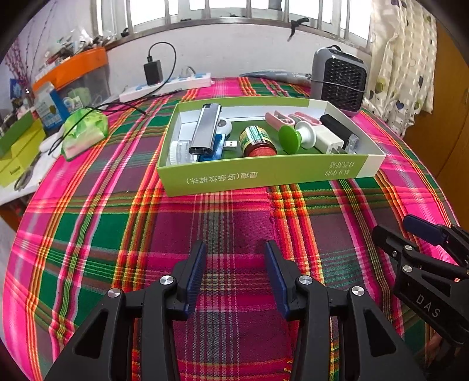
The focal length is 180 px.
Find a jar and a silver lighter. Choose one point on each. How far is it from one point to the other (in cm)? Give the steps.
Jar: pixel (254, 140), depth ≈ 15.6 cm
Silver lighter: pixel (205, 129), depth ≈ 17.0 cm
Gap across the image ≈ 5.0 cm
Depth gap = 17.0 − 15.6 = 1.4 cm
Straight-line distance = √(gap across the image² + depth gap²) = √(5.0² + 1.4²) = 5.2 cm
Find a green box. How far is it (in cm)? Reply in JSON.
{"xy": [308, 166], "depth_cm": 14.8}
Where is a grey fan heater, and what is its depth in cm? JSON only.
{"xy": [339, 74], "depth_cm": 22.2}
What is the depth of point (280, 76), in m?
0.41
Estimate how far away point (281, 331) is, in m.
0.09
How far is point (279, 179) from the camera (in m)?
0.16
